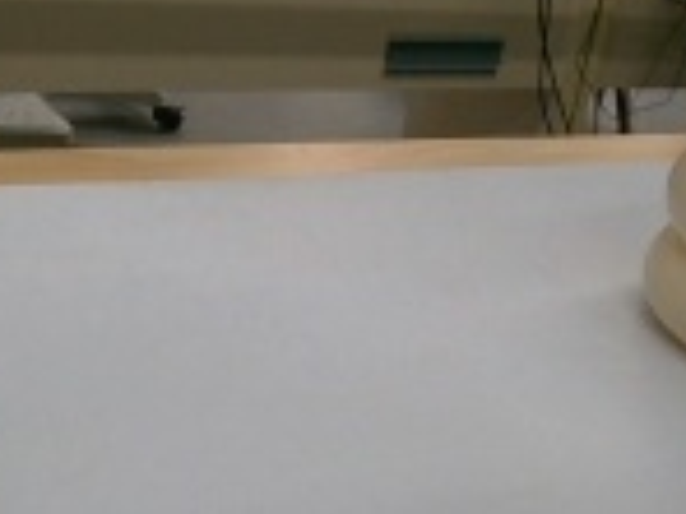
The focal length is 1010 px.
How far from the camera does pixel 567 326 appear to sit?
369 millimetres

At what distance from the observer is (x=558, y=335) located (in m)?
0.363

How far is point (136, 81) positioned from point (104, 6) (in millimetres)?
120

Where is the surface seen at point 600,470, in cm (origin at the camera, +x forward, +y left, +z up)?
(29.0, -7.5, -6.2)

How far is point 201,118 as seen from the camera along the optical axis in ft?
6.768

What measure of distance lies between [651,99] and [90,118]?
45.64 inches

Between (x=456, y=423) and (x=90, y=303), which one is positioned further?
(x=90, y=303)

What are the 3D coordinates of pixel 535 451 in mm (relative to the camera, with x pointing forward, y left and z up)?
(296, -57, -58)

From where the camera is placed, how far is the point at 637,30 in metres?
1.738

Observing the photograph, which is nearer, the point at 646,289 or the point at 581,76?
the point at 646,289

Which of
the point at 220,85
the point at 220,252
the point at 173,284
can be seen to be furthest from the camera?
the point at 220,85

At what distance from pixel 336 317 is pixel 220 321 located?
0.042 meters

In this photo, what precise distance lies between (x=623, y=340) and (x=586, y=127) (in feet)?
4.887

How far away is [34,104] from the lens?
6.472 ft

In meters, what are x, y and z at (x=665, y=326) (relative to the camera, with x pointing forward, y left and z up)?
(0.378, -0.120, -0.027)

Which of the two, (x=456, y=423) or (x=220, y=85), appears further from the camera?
(x=220, y=85)

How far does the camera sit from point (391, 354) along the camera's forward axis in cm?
33.6

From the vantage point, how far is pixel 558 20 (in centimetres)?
169.6

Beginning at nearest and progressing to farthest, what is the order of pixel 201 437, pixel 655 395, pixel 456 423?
pixel 201 437, pixel 456 423, pixel 655 395

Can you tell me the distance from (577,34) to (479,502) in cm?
154.7

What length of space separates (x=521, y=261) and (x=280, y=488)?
0.187 m

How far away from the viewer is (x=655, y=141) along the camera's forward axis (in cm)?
63.0

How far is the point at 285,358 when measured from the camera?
326 mm
